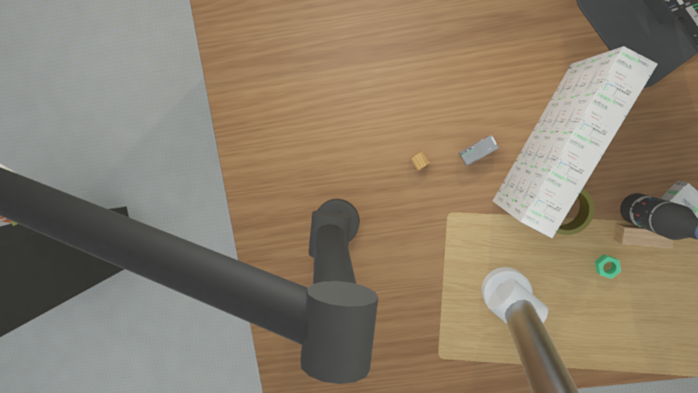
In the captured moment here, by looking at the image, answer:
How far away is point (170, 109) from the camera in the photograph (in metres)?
1.84

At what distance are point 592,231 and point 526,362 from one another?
38.5 cm

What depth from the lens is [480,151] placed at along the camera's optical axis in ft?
3.07

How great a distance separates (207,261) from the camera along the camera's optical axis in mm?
509

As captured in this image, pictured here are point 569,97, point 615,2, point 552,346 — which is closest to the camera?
point 552,346

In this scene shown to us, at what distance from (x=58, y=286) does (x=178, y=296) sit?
51.8 cm

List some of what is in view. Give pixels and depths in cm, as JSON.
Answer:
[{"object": "block", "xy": [639, 237], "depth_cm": 93.2}, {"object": "box", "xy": [572, 137], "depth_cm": 74.8}, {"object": "cube", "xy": [420, 160], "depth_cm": 95.6}]

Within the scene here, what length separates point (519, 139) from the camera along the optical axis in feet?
3.16

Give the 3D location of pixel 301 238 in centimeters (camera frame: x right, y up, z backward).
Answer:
(-9.6, -8.7, -102.5)

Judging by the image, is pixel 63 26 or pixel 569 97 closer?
pixel 569 97

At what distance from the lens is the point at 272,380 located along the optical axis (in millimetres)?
1074

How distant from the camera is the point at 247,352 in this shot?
1.95 meters

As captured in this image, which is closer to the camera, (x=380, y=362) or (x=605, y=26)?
(x=605, y=26)

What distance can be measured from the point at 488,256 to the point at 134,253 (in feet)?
2.28

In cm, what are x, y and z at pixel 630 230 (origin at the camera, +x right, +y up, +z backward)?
(52.2, -6.3, -93.2)

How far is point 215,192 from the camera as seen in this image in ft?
6.14

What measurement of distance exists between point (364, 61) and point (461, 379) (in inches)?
26.44

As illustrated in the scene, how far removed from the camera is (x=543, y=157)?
32.35 inches
